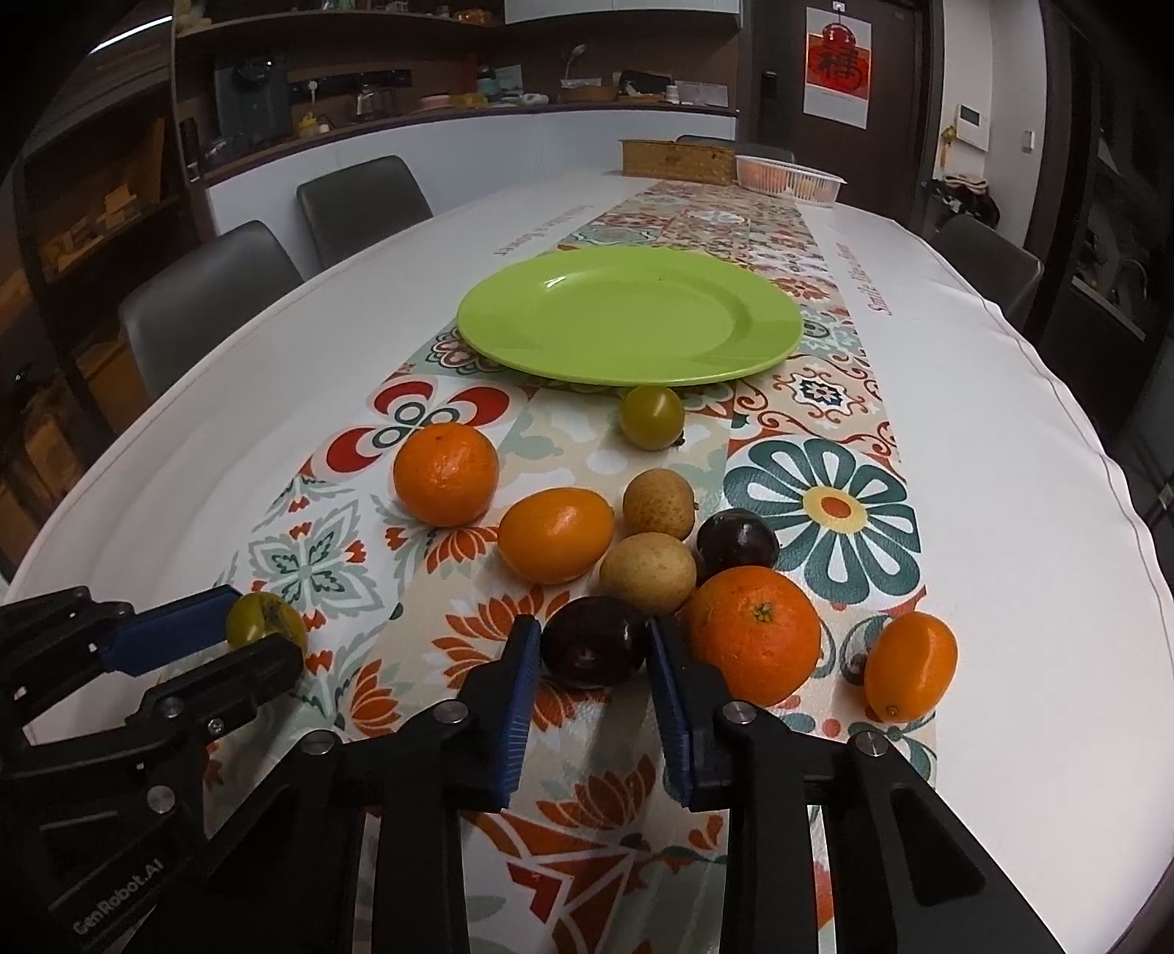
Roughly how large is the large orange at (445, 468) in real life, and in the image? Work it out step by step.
True span ≈ 3.8 cm
Edges: (445, 423), (445, 527)
Span in pixels = 527 − 423 = 104 px
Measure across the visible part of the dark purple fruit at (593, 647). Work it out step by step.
True span ≈ 2.5 cm
Edges: (593, 596), (593, 687)
Span in pixels = 687 − 596 = 91 px
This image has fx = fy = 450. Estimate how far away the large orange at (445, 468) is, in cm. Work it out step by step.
Depth = focal length × true span / span in pixels = 450 × 3.8 / 104 = 16.4 cm
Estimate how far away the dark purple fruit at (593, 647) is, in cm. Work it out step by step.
Depth = focal length × true span / span in pixels = 450 × 2.5 / 91 = 12.4 cm
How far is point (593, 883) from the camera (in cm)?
8.8
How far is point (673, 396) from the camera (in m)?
0.186
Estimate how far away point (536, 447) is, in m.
0.200
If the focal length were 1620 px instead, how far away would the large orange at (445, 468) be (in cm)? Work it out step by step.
Depth = focal length × true span / span in pixels = 1620 × 3.8 / 104 = 59.2 cm
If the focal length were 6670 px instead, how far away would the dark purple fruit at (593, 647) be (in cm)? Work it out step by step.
Depth = focal length × true span / span in pixels = 6670 × 2.5 / 91 = 183.2 cm
